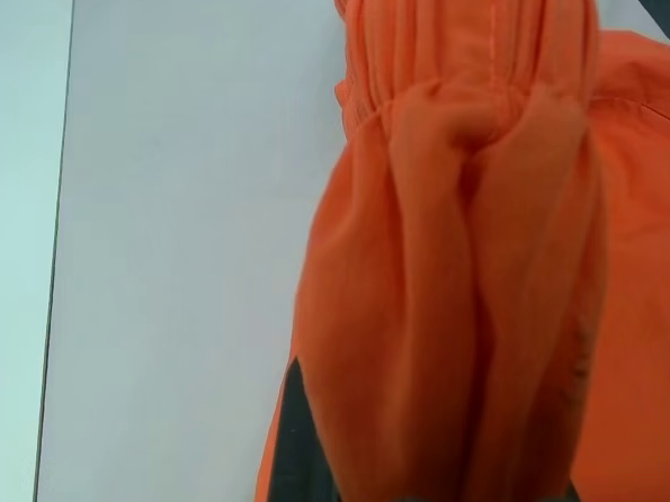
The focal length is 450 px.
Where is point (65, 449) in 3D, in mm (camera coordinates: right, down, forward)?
(-152, 113, 252)

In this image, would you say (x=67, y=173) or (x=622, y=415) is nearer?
(x=622, y=415)

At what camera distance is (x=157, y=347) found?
0.26 m

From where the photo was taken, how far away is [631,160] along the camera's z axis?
6.72 inches

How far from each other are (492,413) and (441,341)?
16 mm

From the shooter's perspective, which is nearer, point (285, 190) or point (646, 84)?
point (646, 84)

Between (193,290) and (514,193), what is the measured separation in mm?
216

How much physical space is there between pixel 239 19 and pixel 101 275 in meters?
0.22

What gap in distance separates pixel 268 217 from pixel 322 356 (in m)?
0.20

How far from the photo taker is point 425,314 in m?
0.08

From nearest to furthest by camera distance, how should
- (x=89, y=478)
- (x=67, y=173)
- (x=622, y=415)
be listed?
(x=622, y=415), (x=89, y=478), (x=67, y=173)

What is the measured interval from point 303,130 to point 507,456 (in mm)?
245

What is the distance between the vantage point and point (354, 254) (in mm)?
87

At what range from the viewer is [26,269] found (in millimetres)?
309

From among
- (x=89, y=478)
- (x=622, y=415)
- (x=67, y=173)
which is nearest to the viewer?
(x=622, y=415)

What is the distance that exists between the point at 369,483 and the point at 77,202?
0.32m

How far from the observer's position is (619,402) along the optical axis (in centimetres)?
14.1

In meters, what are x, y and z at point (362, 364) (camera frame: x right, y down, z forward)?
(0.005, 0.021, 0.082)

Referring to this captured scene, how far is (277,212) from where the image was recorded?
27.0 centimetres

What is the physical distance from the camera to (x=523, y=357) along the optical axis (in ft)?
0.28

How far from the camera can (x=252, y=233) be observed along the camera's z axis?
0.27 metres

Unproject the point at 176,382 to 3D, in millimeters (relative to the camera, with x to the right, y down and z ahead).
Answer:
(-88, 73, 248)

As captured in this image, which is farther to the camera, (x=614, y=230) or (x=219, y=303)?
(x=219, y=303)
